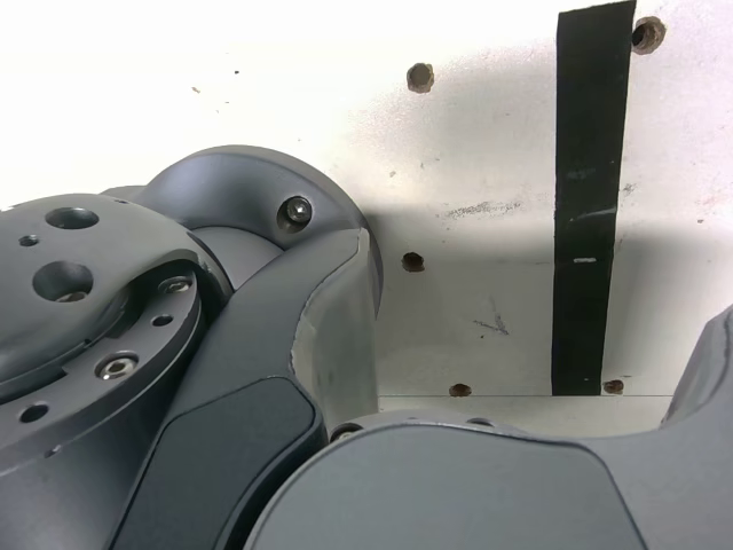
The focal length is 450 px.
**Question:** How far off is the surface at (472, 398) from whoever took this picture? Give it in inches. Digits only.
**Answer:** 8.2

**Question:** How far into the scene is the surface at (544, 308), counting from the camera? Give it in inches. Digits only.
**Answer:** 6.9

**Question:** Camera distance of the surface at (580, 57)? Give it in inches. Digits only.
**Answer:** 5.1

**Question:** Length of the straight line joining the surface at (472, 398) and the surface at (544, 308)? Give it in inches. Digits only.
**Answer:** 2.3

